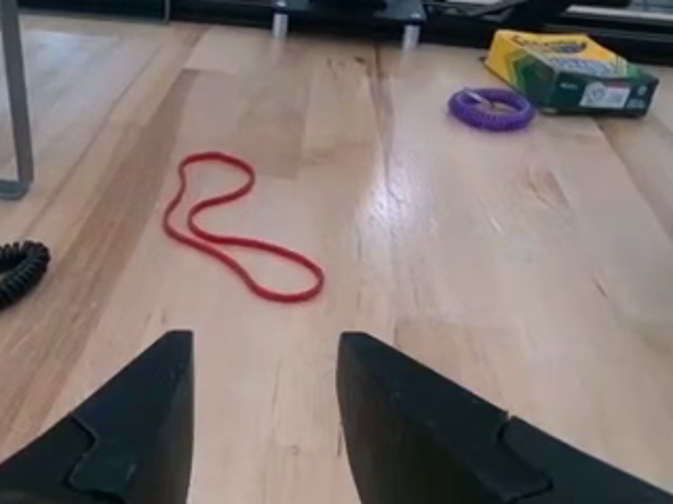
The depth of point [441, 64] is 0.54 meters.
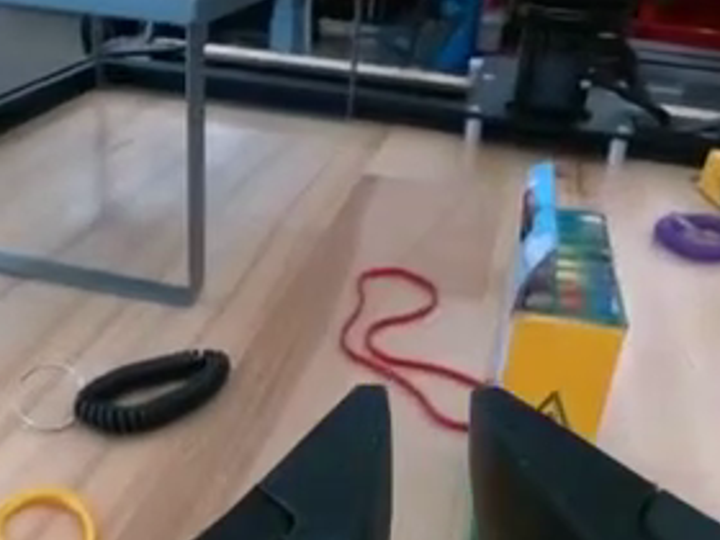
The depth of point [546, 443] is 0.09 meters.
